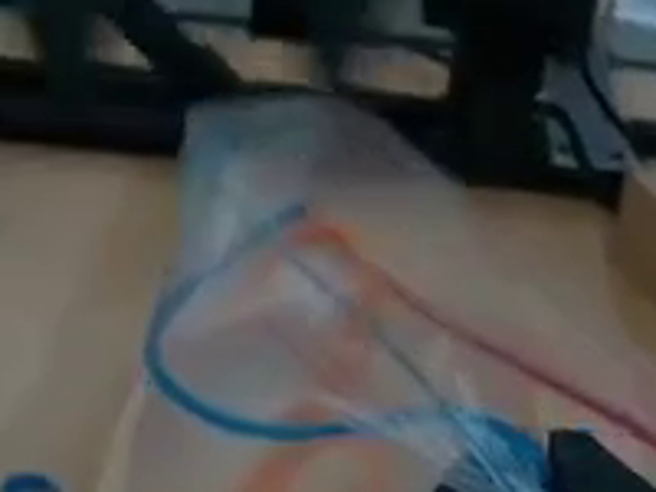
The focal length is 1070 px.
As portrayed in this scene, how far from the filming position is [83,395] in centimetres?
44.7

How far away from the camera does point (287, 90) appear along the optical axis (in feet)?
2.114

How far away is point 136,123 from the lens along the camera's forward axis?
24.36 inches

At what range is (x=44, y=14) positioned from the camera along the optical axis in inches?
7.09

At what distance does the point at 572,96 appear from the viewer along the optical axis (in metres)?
0.625

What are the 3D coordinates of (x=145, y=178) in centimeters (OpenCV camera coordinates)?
(-9.9, -3.6, 60.3)

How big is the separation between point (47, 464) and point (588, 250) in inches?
11.63

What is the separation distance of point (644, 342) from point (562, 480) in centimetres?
42.8

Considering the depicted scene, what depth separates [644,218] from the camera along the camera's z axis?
519 millimetres

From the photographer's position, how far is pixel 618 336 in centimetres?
49.7

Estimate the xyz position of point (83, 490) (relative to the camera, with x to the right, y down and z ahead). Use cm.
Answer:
(-9.0, 9.1, 40.2)

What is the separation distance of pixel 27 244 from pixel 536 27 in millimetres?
282

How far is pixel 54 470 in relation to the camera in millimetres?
410

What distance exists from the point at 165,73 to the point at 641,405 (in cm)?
31.7

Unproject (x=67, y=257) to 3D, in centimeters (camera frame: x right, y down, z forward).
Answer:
(-12.5, 0.6, 53.4)

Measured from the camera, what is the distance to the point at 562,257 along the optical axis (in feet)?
1.815
